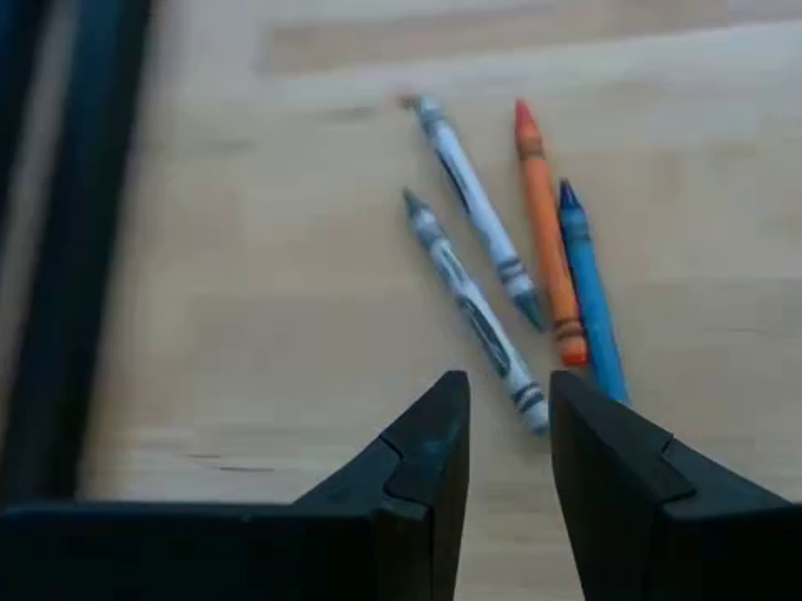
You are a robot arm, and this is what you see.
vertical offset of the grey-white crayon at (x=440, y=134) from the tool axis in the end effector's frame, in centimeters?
Shift 4.7 cm up.

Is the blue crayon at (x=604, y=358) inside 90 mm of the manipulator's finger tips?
yes

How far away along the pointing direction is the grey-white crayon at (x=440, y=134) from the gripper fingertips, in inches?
It's 3.9 in.

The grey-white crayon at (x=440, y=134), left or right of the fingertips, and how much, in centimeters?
My estimate is 1.9 cm to the left.

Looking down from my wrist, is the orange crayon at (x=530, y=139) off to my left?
no

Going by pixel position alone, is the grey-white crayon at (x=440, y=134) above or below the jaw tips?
In the picture, the grey-white crayon at (x=440, y=134) is above the jaw tips.

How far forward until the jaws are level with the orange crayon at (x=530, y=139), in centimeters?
I'd say 9.1 cm.

